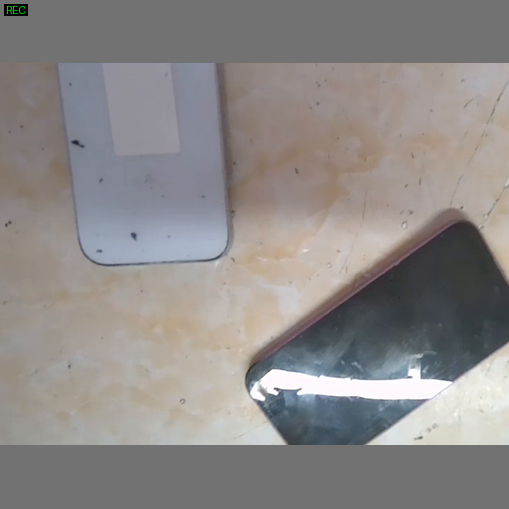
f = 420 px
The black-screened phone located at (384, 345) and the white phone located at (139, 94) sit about 16.5 centimeters from each other.
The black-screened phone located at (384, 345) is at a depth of 21.3 centimeters.
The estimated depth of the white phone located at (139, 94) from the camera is 22.3 centimeters.
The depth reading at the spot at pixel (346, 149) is 21.5 centimeters.
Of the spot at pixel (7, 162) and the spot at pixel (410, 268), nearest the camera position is the spot at pixel (410, 268).
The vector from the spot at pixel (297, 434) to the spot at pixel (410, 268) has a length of 10.4 centimeters.
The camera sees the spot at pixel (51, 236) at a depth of 24.6 centimeters.
